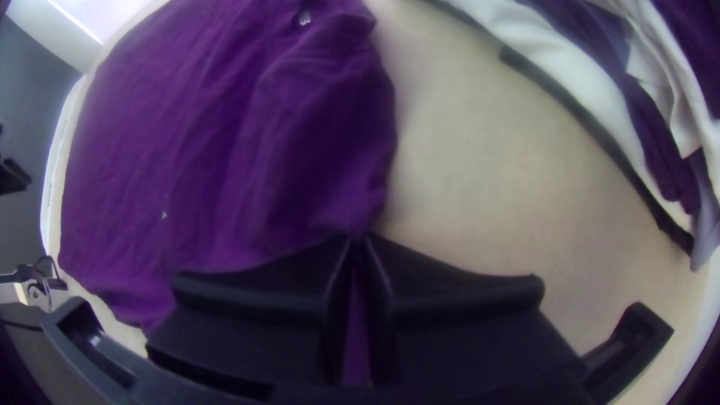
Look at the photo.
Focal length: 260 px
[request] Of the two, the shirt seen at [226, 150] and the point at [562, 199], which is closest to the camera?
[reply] the point at [562, 199]
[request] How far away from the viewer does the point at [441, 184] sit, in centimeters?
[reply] around 12.2 centimeters
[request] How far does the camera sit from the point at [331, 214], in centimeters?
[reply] around 11.7 centimeters
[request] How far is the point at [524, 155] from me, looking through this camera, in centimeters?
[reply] around 11.6 centimeters
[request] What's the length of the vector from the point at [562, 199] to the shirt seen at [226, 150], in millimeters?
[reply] around 201 millimeters
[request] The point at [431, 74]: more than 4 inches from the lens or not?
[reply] yes
